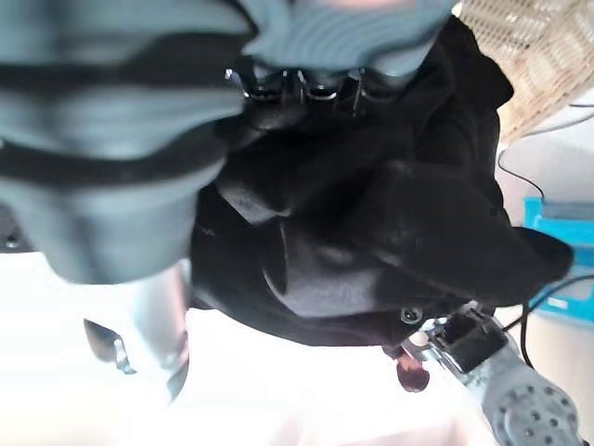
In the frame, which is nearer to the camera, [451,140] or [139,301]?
[139,301]

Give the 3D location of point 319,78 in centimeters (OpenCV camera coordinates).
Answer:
(1.1, -4.9, 9.0)

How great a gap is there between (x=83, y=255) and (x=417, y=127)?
0.361 ft

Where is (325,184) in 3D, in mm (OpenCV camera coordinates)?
(15, -18, 102)

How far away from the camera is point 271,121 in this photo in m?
0.107

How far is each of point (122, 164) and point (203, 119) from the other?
0.062ft

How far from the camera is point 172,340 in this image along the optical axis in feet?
0.371

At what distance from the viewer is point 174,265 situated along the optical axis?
89 mm

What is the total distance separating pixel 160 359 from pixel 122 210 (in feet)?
0.252

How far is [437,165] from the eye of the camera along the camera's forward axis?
4.26 inches

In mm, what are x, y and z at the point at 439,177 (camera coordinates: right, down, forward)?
(57, -22, 106)

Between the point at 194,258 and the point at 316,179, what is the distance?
0.238 feet

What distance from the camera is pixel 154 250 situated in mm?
80

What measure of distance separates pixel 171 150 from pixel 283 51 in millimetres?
36

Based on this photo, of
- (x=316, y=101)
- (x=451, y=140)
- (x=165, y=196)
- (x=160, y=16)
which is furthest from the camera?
(x=451, y=140)

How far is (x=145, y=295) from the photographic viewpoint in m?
0.091

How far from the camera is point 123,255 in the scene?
7.7cm

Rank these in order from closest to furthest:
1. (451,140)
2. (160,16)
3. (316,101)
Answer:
1. (160,16)
2. (316,101)
3. (451,140)

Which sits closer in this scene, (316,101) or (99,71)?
(99,71)

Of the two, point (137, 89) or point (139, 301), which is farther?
point (139, 301)

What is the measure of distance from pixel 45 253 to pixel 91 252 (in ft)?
0.041

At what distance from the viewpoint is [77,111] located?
0.166 ft

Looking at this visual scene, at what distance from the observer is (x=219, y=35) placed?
0.054 meters
